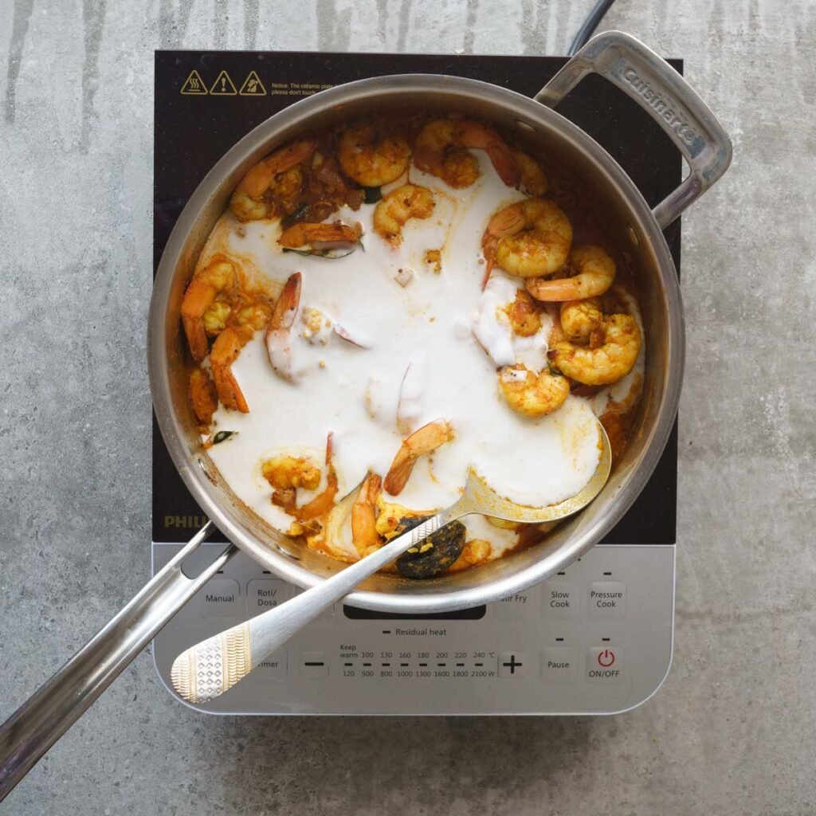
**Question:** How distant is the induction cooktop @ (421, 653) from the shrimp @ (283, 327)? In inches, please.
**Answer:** Roughly 7.4 in.

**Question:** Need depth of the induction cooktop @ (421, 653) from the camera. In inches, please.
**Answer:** Roughly 26.2 in.

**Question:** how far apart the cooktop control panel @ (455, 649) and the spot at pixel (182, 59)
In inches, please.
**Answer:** Roughly 13.4 in.

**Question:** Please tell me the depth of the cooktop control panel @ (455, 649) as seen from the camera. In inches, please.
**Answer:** Roughly 26.1 in.

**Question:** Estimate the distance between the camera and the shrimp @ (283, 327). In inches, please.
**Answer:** Roughly 25.2 in.

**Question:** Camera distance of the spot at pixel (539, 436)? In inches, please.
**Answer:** Roughly 25.4 in.

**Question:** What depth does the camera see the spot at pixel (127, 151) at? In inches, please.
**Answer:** Roughly 27.5 in.

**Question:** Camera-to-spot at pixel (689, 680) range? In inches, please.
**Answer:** Roughly 28.1 in.

